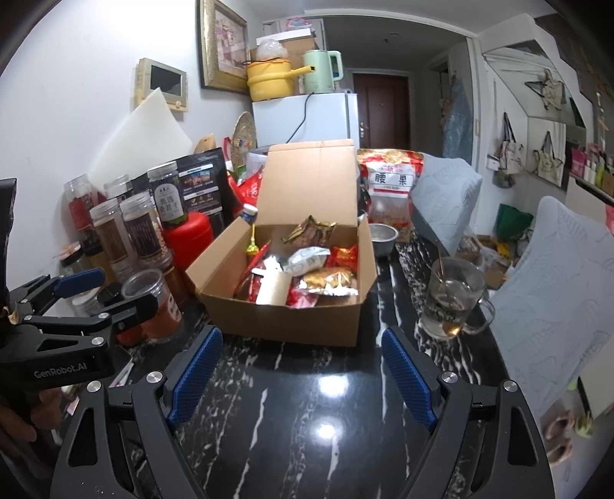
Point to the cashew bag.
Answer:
391,184
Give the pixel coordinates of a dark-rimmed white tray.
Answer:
Dark-rimmed white tray not found.
